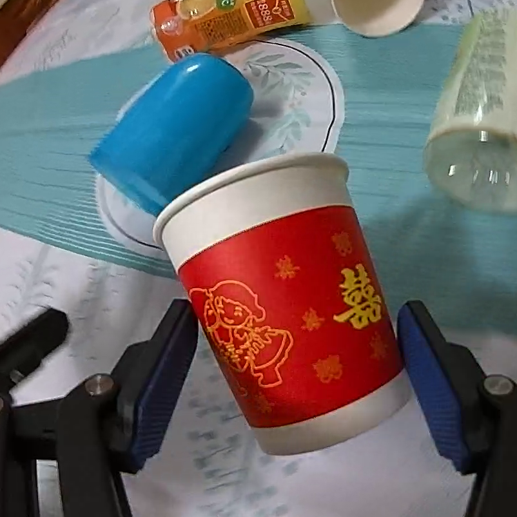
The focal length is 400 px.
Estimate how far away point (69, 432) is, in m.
0.060
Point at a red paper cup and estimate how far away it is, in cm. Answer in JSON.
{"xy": [265, 243], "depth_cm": 9.7}
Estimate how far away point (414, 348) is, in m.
0.101
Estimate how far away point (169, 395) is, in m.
0.090
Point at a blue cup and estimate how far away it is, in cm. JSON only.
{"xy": [175, 130], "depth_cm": 21.7}
